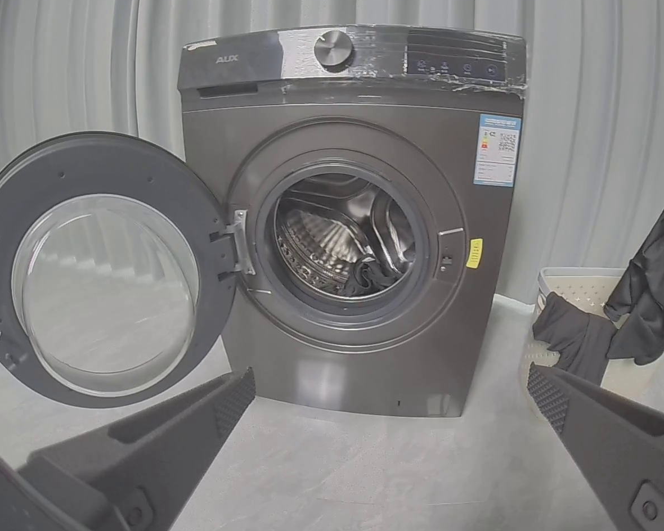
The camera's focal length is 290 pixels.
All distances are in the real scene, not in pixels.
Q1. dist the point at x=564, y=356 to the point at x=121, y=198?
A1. 0.839 metres

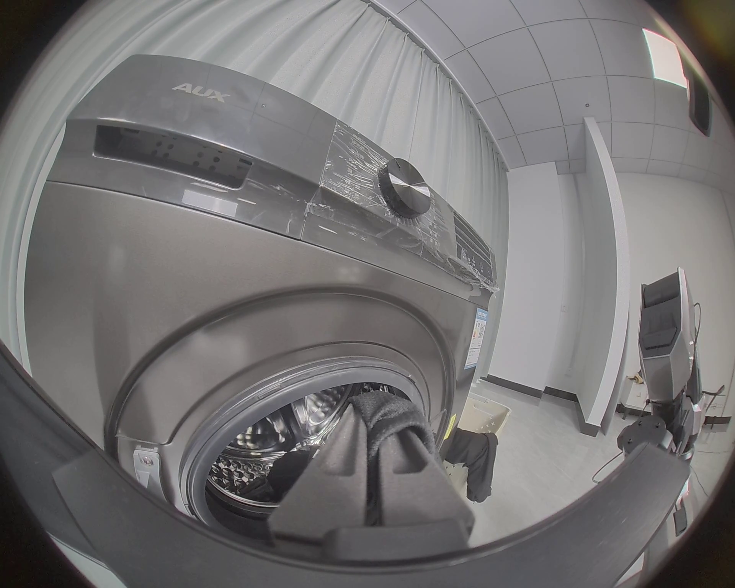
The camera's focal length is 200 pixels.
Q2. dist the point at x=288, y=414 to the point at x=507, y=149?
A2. 3.340 metres

